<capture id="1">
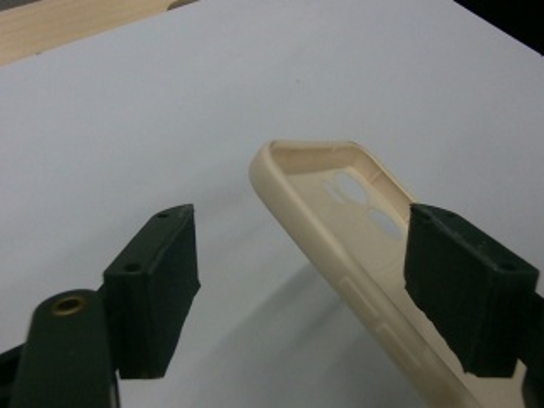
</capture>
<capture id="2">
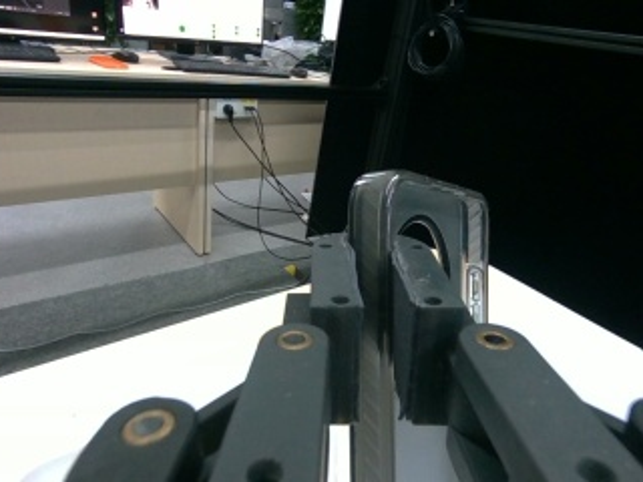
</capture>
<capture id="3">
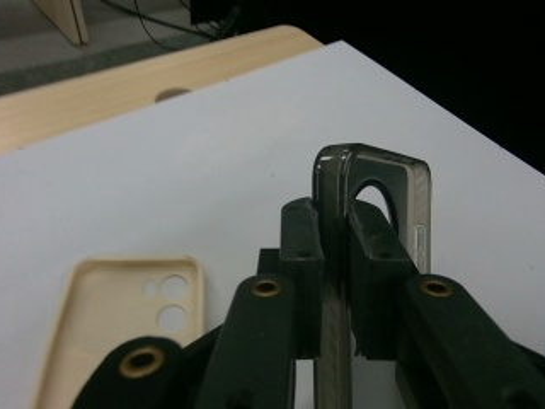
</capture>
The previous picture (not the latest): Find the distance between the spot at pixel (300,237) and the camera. About 82.5 in
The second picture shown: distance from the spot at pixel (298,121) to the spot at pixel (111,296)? About 38.7 in
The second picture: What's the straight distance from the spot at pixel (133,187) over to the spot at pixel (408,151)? About 39.0 in
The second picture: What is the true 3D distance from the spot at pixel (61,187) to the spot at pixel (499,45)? About 56.2 in
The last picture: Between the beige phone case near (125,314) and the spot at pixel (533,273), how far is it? About 12.4 in
